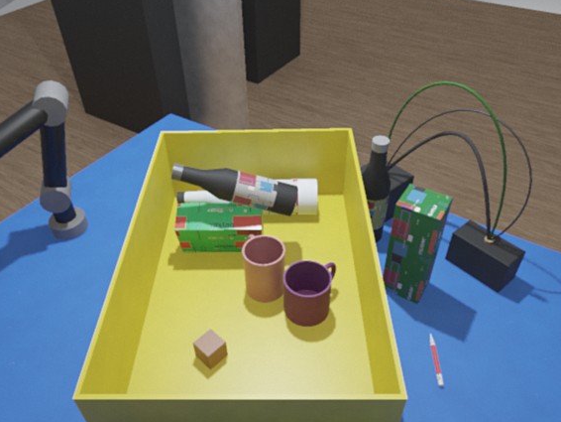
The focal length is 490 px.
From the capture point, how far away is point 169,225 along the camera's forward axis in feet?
3.494

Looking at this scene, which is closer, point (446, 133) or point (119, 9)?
point (446, 133)

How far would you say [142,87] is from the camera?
2708mm

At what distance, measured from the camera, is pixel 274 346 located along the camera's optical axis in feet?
2.737

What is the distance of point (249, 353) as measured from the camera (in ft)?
2.700

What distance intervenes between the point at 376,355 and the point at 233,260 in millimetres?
357

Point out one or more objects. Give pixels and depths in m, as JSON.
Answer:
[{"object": "bottle", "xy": [241, 188], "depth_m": 0.893}, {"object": "pen", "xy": [436, 362], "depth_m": 0.803}, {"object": "box", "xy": [216, 226], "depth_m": 0.928}, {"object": "mug", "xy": [307, 284], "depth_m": 0.910}]

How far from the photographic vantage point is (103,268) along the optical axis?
3.204 ft

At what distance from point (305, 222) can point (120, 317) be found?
18.06 inches

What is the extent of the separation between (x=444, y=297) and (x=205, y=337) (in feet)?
1.443

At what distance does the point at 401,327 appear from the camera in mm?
865

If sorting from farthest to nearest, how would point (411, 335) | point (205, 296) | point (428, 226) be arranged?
1. point (205, 296)
2. point (411, 335)
3. point (428, 226)

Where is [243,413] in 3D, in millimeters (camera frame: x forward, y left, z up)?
(609, 46, -251)

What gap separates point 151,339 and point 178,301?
0.089m

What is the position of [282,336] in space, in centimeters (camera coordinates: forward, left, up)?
(84.9, -0.4, -21.5)

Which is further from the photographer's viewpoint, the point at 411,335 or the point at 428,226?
the point at 411,335

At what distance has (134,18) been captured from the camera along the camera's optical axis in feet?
7.984

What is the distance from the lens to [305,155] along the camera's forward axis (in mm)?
1074
